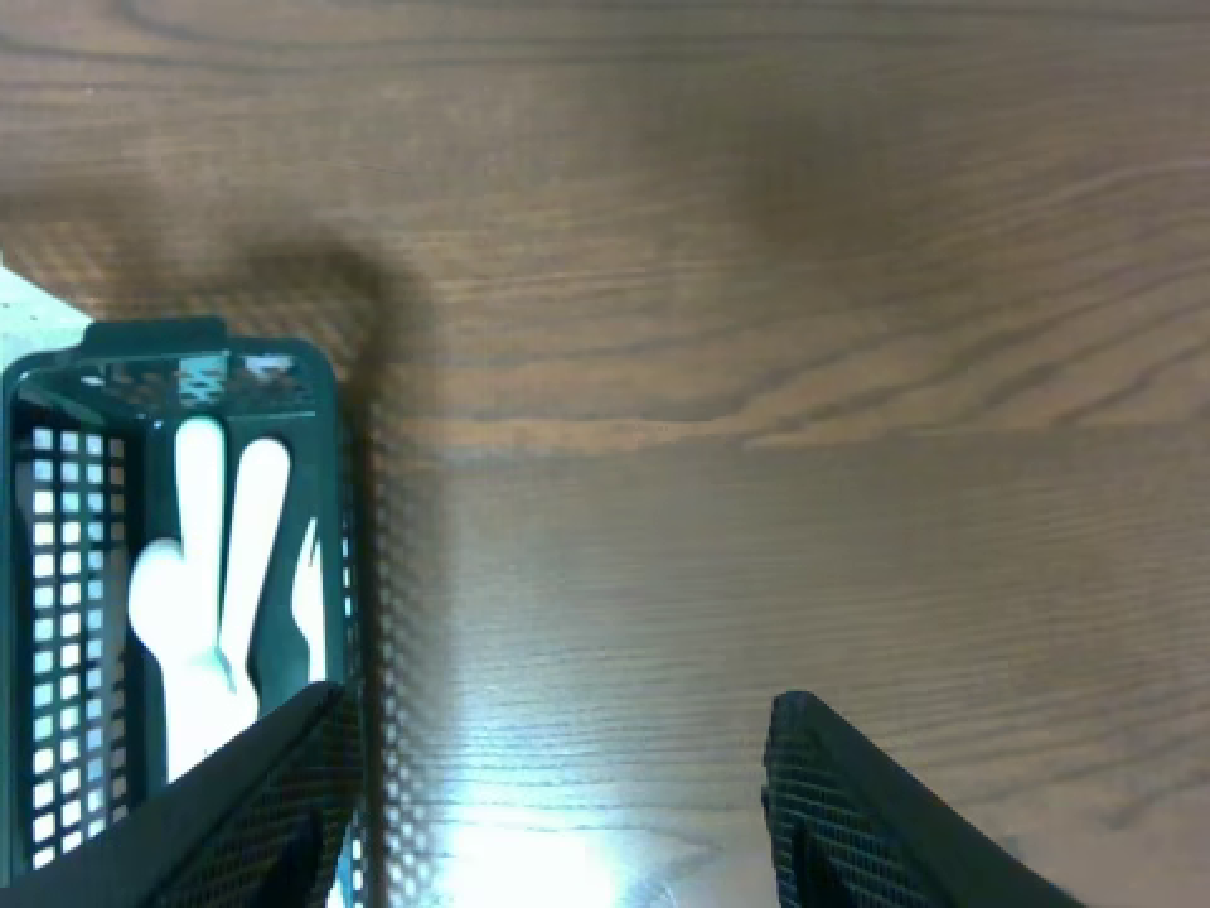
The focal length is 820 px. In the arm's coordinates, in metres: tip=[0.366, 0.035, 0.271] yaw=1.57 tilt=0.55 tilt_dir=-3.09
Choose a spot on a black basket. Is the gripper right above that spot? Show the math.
Black basket: pixel (102, 394)
Where the gripper would land: (577, 600)
Offset right in the image ≈ -0.193 m
Offset up in the image ≈ 0.084 m
Image right, in the arm's axes = (cos(yaw), sin(yaw)) = (cos(1.57), sin(1.57)) = (0.001, 1.000)
Image up, in the arm's axes = (-sin(yaw), cos(yaw)) = (-1.000, 0.001)
Move = offset right · image right + offset up · image up = -0.193 · (0.001, 1.000) + 0.084 · (-1.000, 0.001) = (-0.084, -0.193) m
Target = tip + move = (0.366, 0.035) + (-0.084, -0.193) = (0.282, -0.158) m
Length of the move = √((-0.084)² + (-0.193)²) = 0.210 m
Lined up (within 0.02 m)? 0.210 ≥ 0.02, so no
